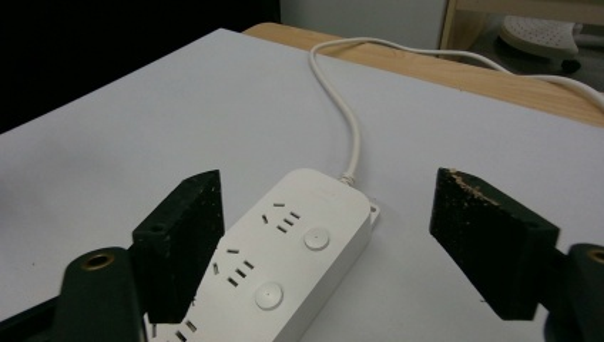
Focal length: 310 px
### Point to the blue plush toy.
no blue plush toy in view

### For my depth test, please say which of the power strip at pixel (285,262) and the point at (297,77) is the farther object.
the point at (297,77)

### What distance is the point at (502,285) from the camera at? No need to be exact. Don't use digits.
eight centimetres

